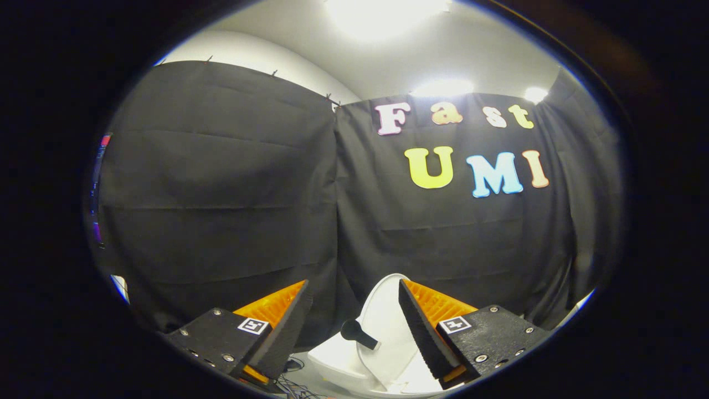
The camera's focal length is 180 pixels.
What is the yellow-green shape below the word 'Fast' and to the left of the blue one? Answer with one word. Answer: Letter
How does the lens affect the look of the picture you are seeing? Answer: It is a wide fisheye view with a dark, rounded border around the scene.
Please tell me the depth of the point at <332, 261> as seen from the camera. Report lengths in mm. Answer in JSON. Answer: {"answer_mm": 1087}
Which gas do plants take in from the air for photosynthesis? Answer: Carbon dioxide
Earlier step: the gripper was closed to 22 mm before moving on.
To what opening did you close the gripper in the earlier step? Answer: 22 mm
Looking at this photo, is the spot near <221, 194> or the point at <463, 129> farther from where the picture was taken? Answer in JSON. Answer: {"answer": "point at <463, 129>"}
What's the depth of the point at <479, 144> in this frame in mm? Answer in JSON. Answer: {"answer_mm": 1000}
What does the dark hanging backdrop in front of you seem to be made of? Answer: It seems to be made of black fabric with visible creases.
